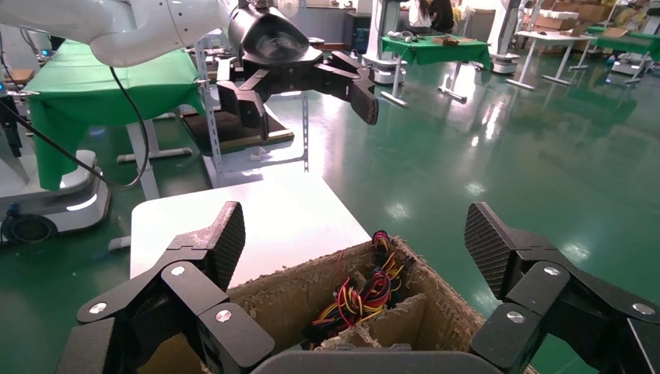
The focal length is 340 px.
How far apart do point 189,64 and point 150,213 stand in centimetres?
87.8

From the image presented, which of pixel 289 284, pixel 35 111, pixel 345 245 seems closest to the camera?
pixel 289 284

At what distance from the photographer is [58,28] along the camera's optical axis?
0.461m

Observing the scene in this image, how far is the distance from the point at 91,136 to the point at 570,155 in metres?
4.172

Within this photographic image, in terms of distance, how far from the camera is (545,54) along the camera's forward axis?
636.2 cm

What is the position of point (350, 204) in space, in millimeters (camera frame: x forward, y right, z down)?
(2211, 117, 90)

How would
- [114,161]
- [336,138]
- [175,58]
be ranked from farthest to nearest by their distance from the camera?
[336,138] → [114,161] → [175,58]

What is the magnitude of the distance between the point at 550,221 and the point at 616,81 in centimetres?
489.7

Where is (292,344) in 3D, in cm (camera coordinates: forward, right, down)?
(48.7, -5.8, 22.0)

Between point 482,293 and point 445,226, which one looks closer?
point 482,293

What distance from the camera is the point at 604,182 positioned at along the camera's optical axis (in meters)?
2.632

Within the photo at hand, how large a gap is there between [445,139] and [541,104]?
75.52 inches

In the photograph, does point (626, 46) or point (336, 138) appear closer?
point (336, 138)

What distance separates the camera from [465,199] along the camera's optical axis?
2.281 meters

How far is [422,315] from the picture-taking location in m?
0.461

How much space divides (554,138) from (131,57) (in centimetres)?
372.2

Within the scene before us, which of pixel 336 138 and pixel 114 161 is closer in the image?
pixel 114 161

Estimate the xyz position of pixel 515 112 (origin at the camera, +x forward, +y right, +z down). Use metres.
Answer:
(3.767, 2.042, -0.870)

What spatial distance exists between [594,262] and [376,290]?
6.606 feet

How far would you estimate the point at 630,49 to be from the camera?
5.654m

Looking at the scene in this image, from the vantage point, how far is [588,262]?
186.0cm

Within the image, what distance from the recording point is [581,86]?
4920mm

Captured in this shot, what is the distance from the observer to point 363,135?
3.071 m
